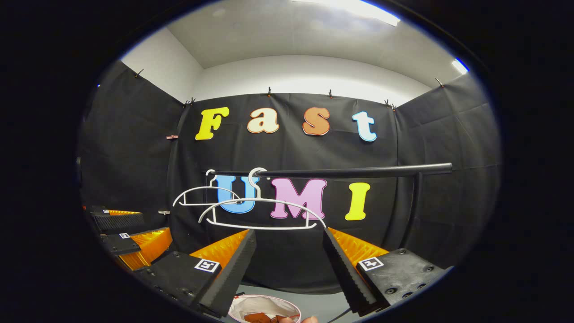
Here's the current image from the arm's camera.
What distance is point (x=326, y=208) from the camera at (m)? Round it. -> 0.88 metres
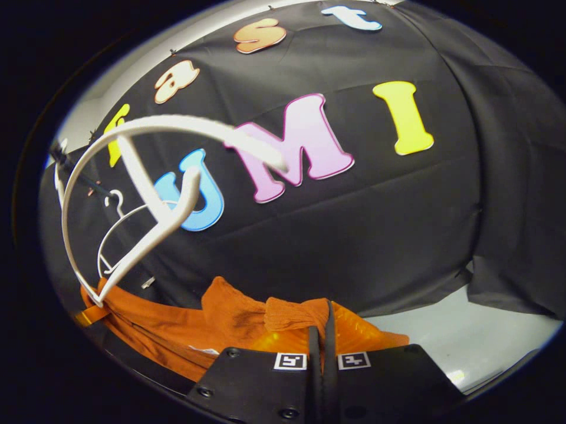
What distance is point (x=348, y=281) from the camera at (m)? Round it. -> 0.75 metres
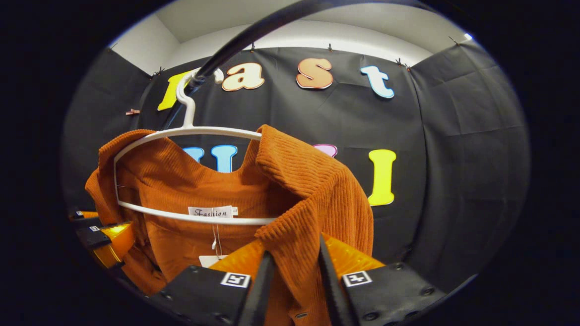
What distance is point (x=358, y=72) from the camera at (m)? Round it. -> 0.74 metres
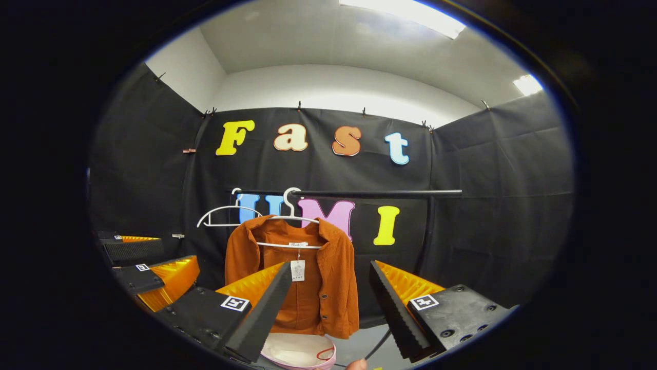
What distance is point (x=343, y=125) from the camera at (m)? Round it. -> 1.12 metres
